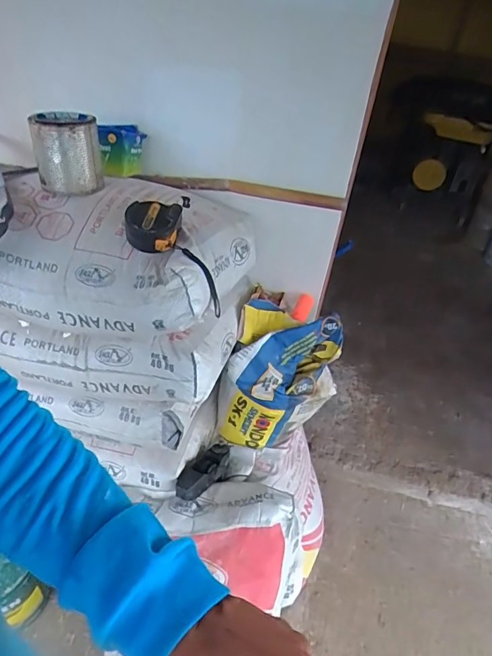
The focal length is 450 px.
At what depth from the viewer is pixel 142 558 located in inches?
9.98

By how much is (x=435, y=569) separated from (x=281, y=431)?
0.731 meters

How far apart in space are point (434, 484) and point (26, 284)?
1.342m

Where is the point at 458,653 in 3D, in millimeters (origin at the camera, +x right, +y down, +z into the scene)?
(541, 831, 1147)

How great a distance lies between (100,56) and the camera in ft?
2.765

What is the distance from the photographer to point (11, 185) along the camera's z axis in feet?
2.410

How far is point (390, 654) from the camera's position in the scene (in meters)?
1.149

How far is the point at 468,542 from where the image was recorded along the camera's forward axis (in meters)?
1.357

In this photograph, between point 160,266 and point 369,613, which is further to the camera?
point 369,613

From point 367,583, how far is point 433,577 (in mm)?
189

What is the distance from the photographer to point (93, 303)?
2.120ft

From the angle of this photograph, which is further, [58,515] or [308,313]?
[308,313]

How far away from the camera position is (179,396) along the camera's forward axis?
0.738m

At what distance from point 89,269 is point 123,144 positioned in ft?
0.962

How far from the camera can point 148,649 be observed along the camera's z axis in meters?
0.240

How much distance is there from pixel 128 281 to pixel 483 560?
132.6 centimetres

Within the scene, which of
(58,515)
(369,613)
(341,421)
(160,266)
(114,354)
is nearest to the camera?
(58,515)

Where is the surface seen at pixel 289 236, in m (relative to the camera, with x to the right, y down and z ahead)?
(0.093, -0.198, 0.969)

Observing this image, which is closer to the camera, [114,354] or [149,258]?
[149,258]

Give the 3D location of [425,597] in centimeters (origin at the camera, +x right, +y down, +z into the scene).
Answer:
(49.7, 74.4, 124.2)

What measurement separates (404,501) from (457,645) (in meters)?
0.392

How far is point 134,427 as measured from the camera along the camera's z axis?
797 mm

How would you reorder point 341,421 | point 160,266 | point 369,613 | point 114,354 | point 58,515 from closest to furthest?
point 58,515 → point 160,266 → point 114,354 → point 369,613 → point 341,421
